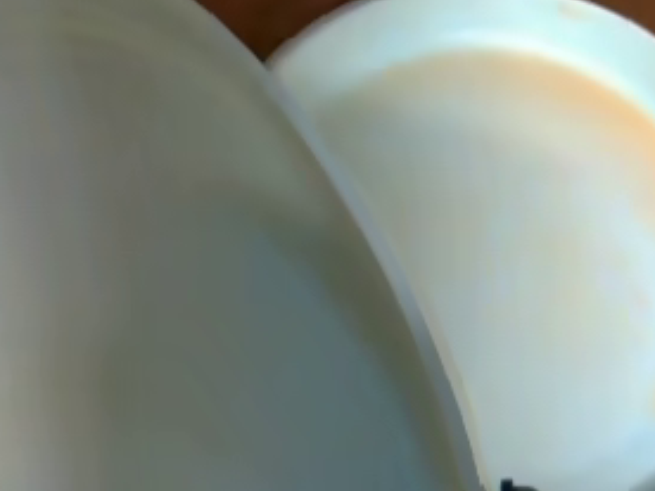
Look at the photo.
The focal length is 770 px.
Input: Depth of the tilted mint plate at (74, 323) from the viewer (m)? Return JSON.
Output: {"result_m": 0.162}
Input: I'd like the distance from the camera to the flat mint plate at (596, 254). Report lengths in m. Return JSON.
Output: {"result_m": 0.241}
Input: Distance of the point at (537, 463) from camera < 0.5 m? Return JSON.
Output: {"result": true}
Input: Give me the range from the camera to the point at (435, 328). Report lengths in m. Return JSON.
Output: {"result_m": 0.229}
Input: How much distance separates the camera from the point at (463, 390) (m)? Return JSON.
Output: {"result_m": 0.224}
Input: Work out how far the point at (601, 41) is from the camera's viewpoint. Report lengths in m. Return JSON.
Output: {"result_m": 0.253}
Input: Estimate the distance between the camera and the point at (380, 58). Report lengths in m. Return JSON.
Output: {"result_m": 0.255}
